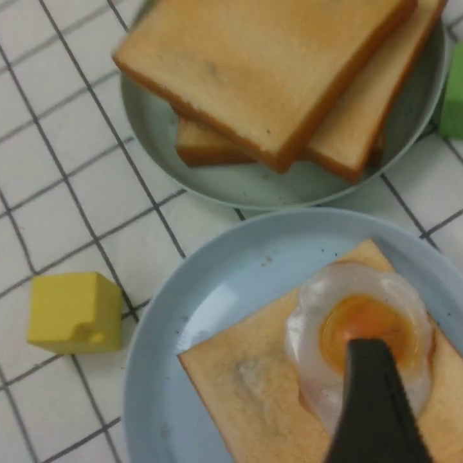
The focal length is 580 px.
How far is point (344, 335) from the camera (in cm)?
27.4
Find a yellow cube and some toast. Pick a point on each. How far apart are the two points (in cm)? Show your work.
Yellow cube: pixel (74, 320), depth ≈ 29.4 cm
Toast: pixel (220, 53), depth ≈ 29.6 cm
Offset in the image plane ≈ 15.4 cm
Depth offset = 29.6 − 29.4 = 0.2 cm
Distance = √(offset in the image plane² + depth offset²) = √(15.4² + 0.2²) = 15.4 cm
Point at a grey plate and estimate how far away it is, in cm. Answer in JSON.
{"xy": [266, 254], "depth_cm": 32.2}
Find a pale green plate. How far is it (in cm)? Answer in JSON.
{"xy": [246, 187], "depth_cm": 33.6}
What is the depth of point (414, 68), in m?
0.33
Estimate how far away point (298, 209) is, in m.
0.31
